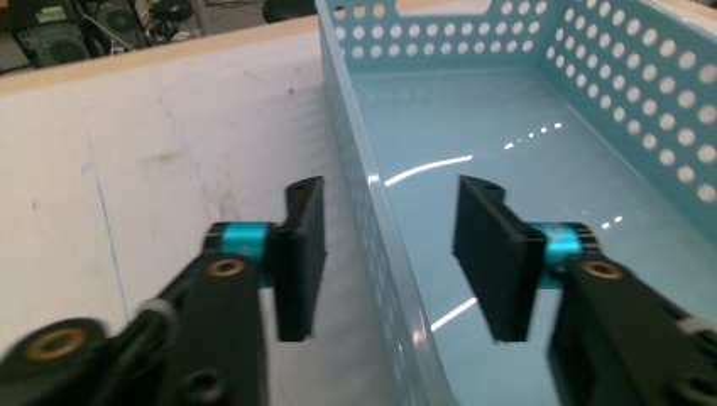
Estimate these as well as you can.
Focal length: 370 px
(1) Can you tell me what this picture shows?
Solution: An open black robot gripper is positioned over the side wall of an empty light blue plastic basket with round holes, on a whitish, marked-up table.
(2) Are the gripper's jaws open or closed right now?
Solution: The gripper is open, with a clear gap between its two jaws.
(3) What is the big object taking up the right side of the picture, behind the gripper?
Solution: A light blue plastic basket
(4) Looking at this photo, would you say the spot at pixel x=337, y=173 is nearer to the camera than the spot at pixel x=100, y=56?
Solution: yes
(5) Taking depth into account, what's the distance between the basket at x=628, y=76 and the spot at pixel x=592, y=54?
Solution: 36 mm
